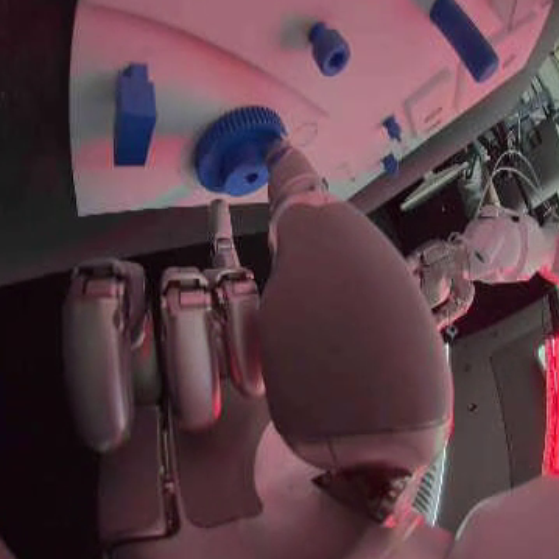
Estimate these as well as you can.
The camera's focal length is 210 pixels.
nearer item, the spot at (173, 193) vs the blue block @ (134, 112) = The blue block @ (134, 112).
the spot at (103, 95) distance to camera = 0.051m.
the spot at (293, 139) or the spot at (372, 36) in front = The spot at (372, 36).
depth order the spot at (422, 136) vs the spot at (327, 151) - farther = The spot at (422, 136).
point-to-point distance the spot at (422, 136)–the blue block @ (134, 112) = 0.337m.
